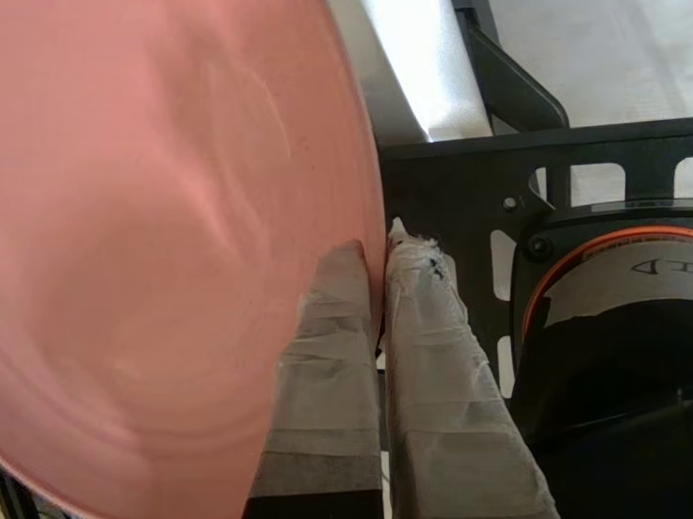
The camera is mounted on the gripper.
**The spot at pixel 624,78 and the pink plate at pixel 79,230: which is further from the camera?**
Probably the spot at pixel 624,78.

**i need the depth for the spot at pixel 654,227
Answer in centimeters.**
Approximately 22.3 cm.

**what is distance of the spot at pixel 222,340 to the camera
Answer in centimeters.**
Roughly 18.9 cm.

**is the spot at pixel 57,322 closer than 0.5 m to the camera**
Yep

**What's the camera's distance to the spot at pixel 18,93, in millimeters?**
Close to 186 mm.

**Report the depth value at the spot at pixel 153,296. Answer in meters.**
Looks like 0.196 m.

